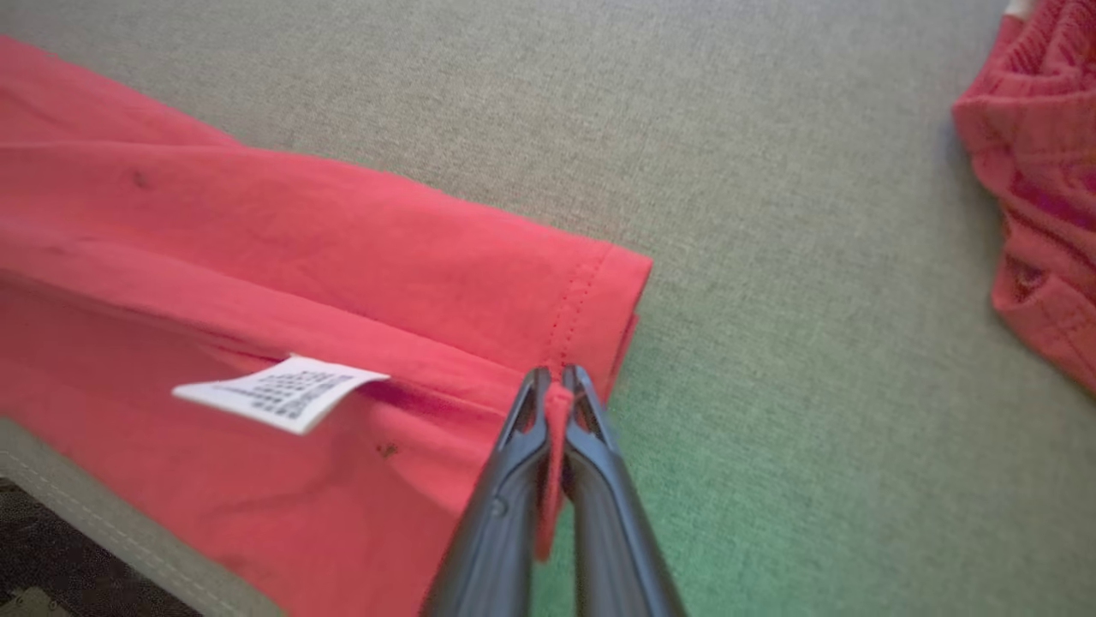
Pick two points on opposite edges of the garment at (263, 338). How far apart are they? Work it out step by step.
Real size ≈ 13.7 cm
Opposite edges: (193, 546), (324, 160)
Apparent size = sqrt((324 - 193)^2 + (546 - 160)^2) = 408 px
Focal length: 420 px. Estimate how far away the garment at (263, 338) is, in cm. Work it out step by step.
Distance = focal length * real size / apparent size = 420 * 13.7 / 408 = 14.1 cm
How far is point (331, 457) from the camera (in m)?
0.133
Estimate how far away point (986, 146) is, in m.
0.121
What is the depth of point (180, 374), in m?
0.141
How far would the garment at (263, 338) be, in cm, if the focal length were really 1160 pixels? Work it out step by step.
Distance = focal length * real size / apparent size = 1160 * 13.7 / 408 = 39.0 cm
